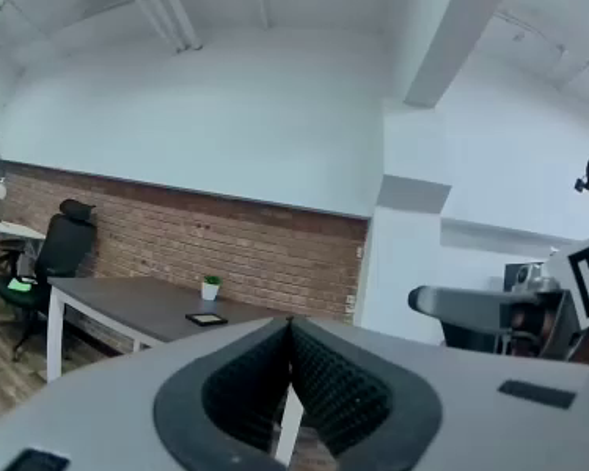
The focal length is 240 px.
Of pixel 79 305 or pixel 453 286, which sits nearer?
pixel 79 305

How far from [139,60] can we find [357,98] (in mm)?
2218

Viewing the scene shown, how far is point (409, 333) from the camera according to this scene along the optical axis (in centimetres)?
124.0

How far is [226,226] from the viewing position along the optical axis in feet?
5.292

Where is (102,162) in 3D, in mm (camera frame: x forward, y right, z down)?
(1625, -1644, -585)

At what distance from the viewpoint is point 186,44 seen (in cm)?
169.5

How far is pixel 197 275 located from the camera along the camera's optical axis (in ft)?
5.184

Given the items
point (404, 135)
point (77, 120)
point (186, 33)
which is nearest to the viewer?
point (404, 135)

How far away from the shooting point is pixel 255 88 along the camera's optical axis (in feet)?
5.216

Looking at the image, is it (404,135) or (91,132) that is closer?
(404,135)

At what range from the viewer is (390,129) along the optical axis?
1251 millimetres

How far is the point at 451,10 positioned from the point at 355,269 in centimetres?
147.1

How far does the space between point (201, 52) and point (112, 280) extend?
201.5cm

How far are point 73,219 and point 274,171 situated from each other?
1753mm

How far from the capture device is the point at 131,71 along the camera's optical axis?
1.744 m

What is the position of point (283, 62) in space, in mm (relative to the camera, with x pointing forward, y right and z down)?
(1609, -86, -1397)

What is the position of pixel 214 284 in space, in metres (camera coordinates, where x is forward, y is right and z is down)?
(1.398, -0.484, 0.307)

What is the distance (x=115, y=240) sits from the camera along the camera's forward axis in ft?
5.467

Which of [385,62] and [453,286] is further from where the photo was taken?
[385,62]

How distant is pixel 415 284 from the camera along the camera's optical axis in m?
1.278

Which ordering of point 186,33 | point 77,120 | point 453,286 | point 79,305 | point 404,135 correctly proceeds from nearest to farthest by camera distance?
point 79,305 < point 404,135 < point 453,286 < point 186,33 < point 77,120

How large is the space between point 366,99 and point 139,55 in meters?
2.348

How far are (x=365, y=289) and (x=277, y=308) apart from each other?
1.862ft
